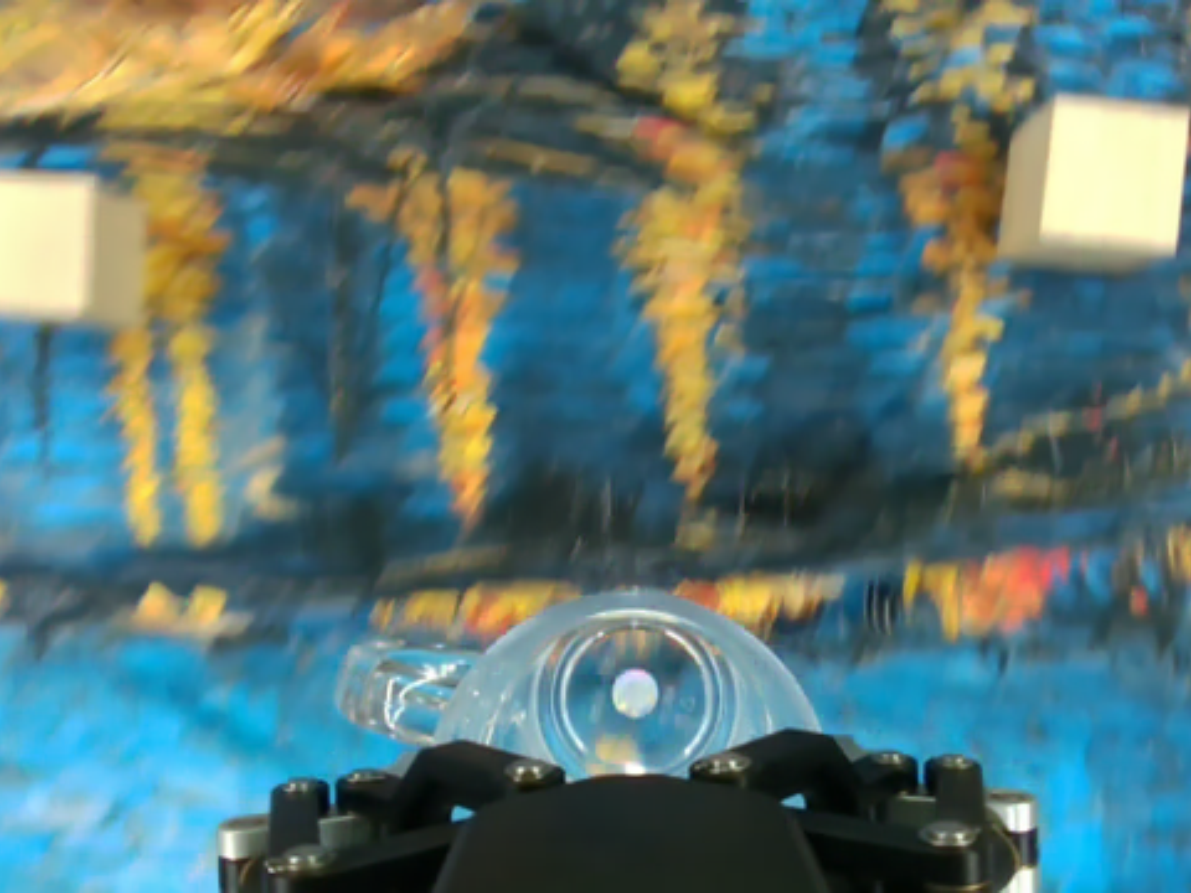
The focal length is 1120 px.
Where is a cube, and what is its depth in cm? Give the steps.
Location: (1090, 207)
Edges: (1007, 174), (1182, 195)
Size in the image = sqrt((1182 - 1007)^2 + (195 - 174)^2) = 176 px
True size ≈ 7.6 cm
Distance from the camera = focal length * true size / size in the image = 1120 * 7.6 / 176 = 48.4 cm
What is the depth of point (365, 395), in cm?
54.9
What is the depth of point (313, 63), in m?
0.545
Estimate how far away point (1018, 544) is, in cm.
54.8
